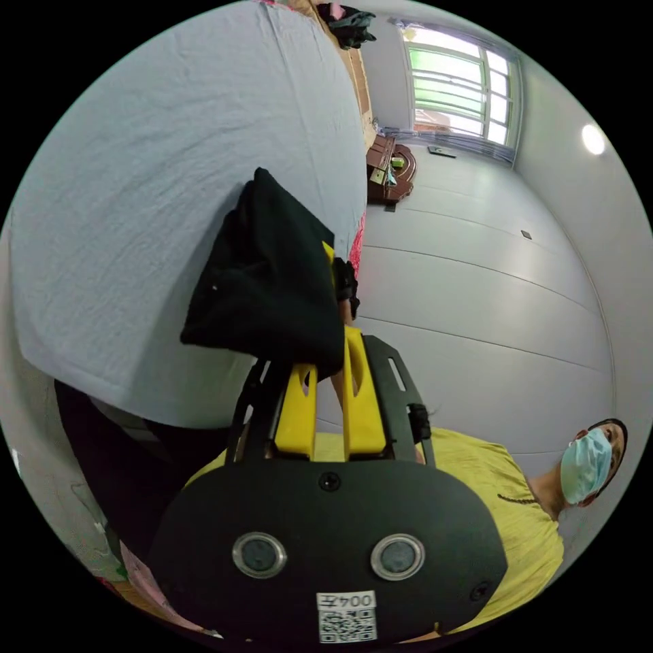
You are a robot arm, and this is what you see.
1. Of pixel [264, 473] and pixel [390, 419], which has the smaller depth?
Pixel [264, 473].
2. Of pixel [272, 424] and pixel [218, 477], which has the smaller depth?
Pixel [218, 477].
3. Report the depth value at pixel [382, 444]. (Unit: m)
0.062 m.
4. What's the length of the vector from pixel [264, 473] to pixel [400, 468], in m?
0.041 m.
5. Give an estimate of the distance between pixel [382, 444] and pixel [272, 424]. (Unit: m)
0.043 m.
